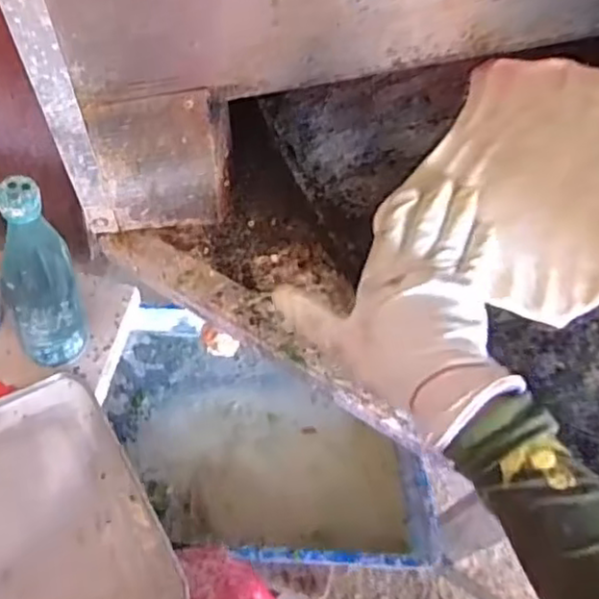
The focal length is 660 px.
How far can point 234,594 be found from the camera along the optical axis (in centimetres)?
63.0

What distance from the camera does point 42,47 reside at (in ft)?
1.186

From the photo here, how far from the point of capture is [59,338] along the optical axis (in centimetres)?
56.7

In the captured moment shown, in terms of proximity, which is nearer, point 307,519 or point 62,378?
point 62,378

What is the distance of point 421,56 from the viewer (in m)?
0.463

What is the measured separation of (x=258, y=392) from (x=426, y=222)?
19.21 inches

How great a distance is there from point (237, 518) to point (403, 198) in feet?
1.610

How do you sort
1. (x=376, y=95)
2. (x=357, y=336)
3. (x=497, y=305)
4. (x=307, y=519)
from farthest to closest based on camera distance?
(x=307, y=519) → (x=376, y=95) → (x=497, y=305) → (x=357, y=336)

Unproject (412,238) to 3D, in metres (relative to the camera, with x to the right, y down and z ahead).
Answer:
(0.075, -0.047, 0.501)

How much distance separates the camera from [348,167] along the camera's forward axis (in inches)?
21.55

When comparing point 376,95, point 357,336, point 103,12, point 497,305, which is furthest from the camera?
point 376,95

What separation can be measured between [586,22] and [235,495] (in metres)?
0.627

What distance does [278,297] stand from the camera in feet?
1.578

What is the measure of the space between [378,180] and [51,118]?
0.860 feet

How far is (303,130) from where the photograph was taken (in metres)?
0.558

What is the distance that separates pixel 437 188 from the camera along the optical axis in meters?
0.526

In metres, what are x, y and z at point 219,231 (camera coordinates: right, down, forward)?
(-0.076, -0.065, 0.601)

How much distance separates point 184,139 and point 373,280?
169mm

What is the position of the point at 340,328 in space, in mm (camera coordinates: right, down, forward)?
(22, 16, 458)

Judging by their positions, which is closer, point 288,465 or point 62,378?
point 62,378

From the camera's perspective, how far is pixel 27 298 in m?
0.508

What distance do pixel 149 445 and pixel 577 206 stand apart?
22.32 inches

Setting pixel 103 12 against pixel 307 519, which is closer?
pixel 103 12
